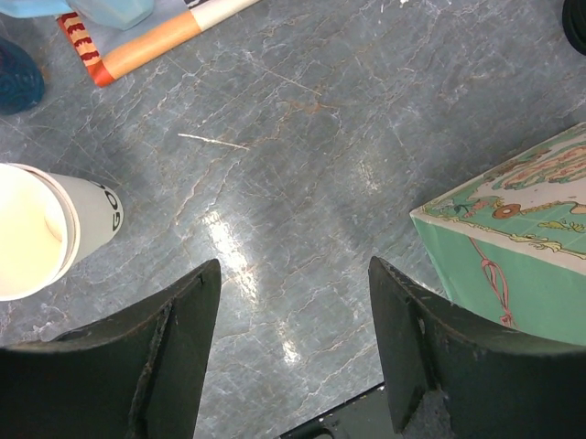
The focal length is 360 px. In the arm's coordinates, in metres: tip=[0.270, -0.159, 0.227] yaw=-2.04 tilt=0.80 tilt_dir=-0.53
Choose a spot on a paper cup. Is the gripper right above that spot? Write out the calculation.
Paper cup: pixel (27, 269)
Going straight down, the gripper lands at: (283, 222)
Error right in the picture ≈ -0.170 m
Error up in the picture ≈ -0.019 m
Picture right, in the arm's axes = (cos(yaw), sin(yaw)) = (cos(-2.04), sin(-2.04)) = (-0.452, -0.892)
Picture up, in the arm's axes = (-sin(yaw), cos(yaw)) = (0.892, -0.452)
Move = error right × picture right + error up × picture up = -0.170 × (-0.452, -0.892) + (-0.019) × (0.892, -0.452) = (0.060, 0.160) m
New position = tip + move = (0.270, -0.159) + (0.060, 0.160) = (0.330, 0.001) m
Distance to move = √(0.060² + 0.160²) = 0.171 m
Lined up (within 0.02 m)? 0.171 ≥ 0.02, so no
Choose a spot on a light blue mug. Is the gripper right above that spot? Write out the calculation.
Light blue mug: pixel (121, 14)
Going straight down, the gripper lands at: (283, 222)
Error right in the picture ≈ -0.132 m
Error up in the picture ≈ 0.175 m
Picture right, in the arm's axes = (cos(yaw), sin(yaw)) = (cos(-2.04), sin(-2.04)) = (-0.452, -0.892)
Picture up, in the arm's axes = (-sin(yaw), cos(yaw)) = (0.892, -0.452)
Move = error right × picture right + error up × picture up = -0.132 × (-0.452, -0.892) + 0.175 × (0.892, -0.452) = (0.216, 0.039) m
New position = tip + move = (0.270, -0.159) + (0.216, 0.039) = (0.486, -0.120) m
Distance to move = √(0.216² + 0.039²) = 0.219 m
Lined up (within 0.02 m)? 0.219 ≥ 0.02, so no
